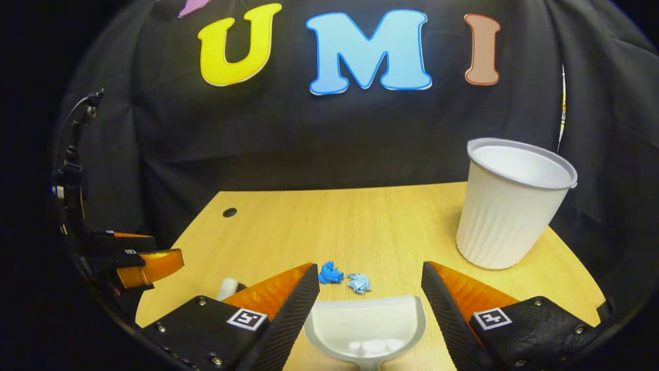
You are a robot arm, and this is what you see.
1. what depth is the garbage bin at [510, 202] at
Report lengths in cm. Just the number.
21.6
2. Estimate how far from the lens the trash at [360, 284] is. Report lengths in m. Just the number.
0.343
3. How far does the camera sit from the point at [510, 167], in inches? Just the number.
11.9
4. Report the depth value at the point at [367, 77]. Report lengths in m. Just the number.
0.498
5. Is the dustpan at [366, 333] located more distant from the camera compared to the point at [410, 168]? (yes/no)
No.
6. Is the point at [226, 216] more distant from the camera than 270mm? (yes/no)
Yes.
